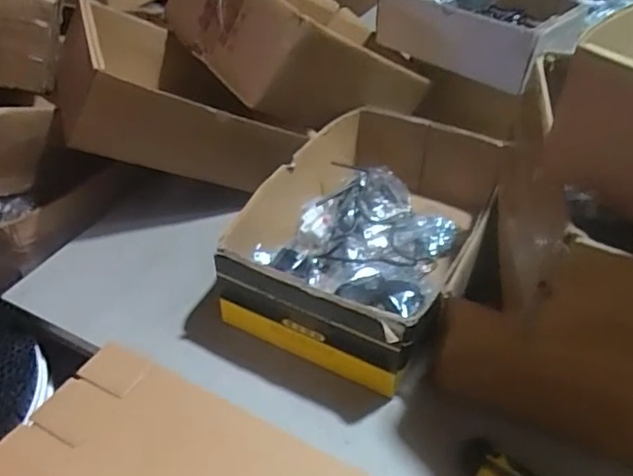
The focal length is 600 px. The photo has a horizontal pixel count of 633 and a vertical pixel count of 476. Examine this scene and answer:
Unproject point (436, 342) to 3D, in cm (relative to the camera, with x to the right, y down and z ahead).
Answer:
(11.5, 10.0, 57.6)

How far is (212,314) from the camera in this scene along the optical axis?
2.152 feet

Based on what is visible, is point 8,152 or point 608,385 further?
point 8,152

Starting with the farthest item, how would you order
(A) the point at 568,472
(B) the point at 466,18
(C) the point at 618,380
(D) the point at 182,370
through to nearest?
1. (B) the point at 466,18
2. (D) the point at 182,370
3. (A) the point at 568,472
4. (C) the point at 618,380

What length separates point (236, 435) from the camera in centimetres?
54.5

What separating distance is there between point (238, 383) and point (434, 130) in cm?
41.1

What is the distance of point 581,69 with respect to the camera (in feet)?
1.41

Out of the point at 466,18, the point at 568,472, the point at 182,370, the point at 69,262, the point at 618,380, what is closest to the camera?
the point at 618,380

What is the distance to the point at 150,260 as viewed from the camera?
74.5 cm

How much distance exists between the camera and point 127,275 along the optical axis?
0.73 m

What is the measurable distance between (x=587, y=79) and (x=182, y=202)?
51.9cm

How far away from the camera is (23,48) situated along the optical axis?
28.60 inches

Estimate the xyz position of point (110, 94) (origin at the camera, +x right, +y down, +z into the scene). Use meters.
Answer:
(-0.222, -0.155, 0.650)

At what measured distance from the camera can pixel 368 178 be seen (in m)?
0.78

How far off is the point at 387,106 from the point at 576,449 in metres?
0.48

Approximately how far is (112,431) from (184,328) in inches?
5.23

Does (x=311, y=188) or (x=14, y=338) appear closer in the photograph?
(x=14, y=338)

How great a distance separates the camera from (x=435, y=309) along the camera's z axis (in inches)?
21.84

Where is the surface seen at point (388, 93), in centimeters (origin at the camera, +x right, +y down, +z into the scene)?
(9.7, -19.3, 80.3)

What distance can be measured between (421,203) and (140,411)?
44.7cm

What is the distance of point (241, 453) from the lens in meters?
0.53

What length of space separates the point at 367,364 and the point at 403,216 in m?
0.23

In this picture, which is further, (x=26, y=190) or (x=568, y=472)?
(x=26, y=190)
